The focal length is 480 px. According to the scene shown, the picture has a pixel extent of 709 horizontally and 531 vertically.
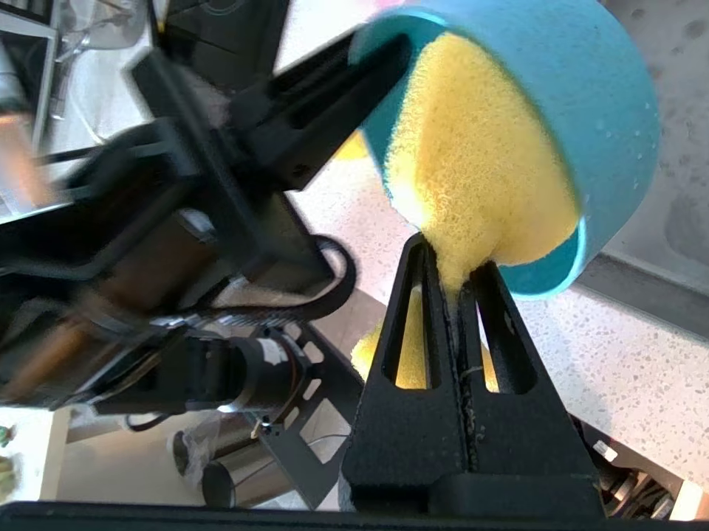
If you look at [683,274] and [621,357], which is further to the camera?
[683,274]

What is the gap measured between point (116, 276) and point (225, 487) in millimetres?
1801

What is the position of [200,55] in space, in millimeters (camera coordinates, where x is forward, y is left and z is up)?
(803, 254, 346)

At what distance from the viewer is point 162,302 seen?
0.189 metres

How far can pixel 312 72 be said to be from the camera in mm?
174

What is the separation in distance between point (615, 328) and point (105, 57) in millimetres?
1067

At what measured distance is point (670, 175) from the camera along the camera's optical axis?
0.519 meters

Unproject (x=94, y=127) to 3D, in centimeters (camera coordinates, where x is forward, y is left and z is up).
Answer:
(101.9, 53.4, 28.5)

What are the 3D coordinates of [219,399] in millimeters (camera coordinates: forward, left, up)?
(515, 144, -143)

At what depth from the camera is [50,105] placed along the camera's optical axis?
1137mm

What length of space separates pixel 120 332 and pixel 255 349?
1.234 ft

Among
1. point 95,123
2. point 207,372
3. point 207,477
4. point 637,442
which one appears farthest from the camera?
point 207,477

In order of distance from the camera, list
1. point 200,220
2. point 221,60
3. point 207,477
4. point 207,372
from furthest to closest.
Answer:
point 207,477, point 221,60, point 207,372, point 200,220

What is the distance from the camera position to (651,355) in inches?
13.63

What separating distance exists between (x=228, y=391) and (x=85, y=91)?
2.811 feet

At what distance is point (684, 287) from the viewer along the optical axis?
1.634 feet

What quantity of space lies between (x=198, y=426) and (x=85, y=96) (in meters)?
1.339

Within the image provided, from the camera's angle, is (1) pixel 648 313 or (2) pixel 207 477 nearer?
(1) pixel 648 313

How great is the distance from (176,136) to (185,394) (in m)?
0.373

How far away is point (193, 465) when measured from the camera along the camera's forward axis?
6.249ft

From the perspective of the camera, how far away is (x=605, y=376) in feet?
1.211

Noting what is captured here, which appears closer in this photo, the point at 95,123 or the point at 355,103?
the point at 355,103

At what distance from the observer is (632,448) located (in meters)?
0.355
